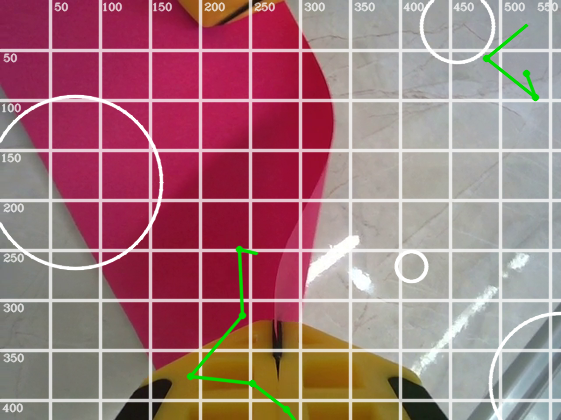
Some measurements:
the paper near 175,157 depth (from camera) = 0.114 m
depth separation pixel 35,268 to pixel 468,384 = 0.065 m
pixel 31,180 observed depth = 0.101 m
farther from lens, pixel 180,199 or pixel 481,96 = Pixel 481,96
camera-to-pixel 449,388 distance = 0.161 m
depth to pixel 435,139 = 0.160 m
